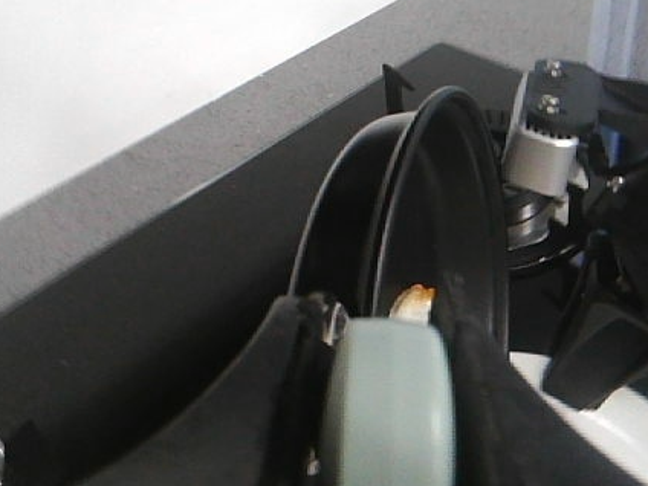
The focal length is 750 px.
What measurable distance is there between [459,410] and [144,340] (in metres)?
0.428

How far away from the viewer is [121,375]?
480 millimetres

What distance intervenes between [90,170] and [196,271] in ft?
0.560

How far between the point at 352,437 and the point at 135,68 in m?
0.582

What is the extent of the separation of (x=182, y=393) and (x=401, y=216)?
26.0 cm

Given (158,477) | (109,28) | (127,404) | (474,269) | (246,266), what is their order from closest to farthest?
(158,477)
(474,269)
(127,404)
(246,266)
(109,28)

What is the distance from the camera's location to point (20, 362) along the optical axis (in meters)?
0.505

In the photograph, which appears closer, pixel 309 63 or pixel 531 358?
pixel 531 358

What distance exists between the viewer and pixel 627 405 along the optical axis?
1.161 ft

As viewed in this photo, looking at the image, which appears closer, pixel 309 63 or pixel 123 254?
pixel 123 254

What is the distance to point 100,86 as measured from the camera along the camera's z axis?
1.999 ft

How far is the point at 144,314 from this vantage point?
0.517m

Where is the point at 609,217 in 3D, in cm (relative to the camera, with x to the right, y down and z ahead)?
(11.3, -1.0, 29.0)

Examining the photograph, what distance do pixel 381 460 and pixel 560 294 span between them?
410mm

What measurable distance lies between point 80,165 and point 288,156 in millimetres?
170

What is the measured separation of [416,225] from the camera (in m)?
0.252

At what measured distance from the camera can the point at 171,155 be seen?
25.88 inches

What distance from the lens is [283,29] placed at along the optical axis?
70.4cm

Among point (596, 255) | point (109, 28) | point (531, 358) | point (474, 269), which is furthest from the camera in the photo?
point (109, 28)

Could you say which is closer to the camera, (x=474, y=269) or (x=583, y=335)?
(x=474, y=269)

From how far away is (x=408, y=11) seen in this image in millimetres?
808

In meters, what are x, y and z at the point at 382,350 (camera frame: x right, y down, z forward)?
(0.008, 0.014, 0.097)

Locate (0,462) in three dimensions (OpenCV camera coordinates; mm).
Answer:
(-149, 101, 372)
